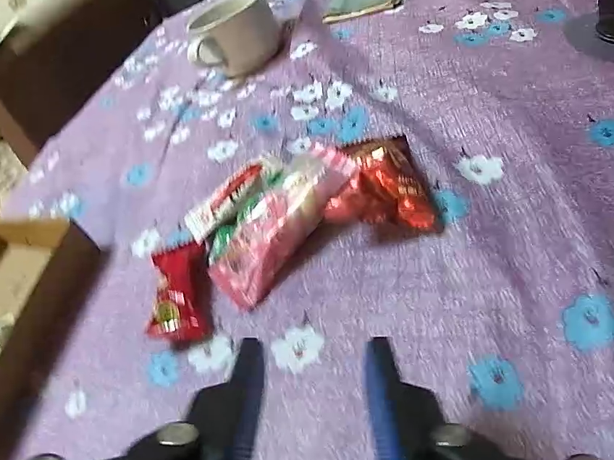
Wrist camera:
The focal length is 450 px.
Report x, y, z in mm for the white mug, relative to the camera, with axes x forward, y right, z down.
(370, -71, -188)

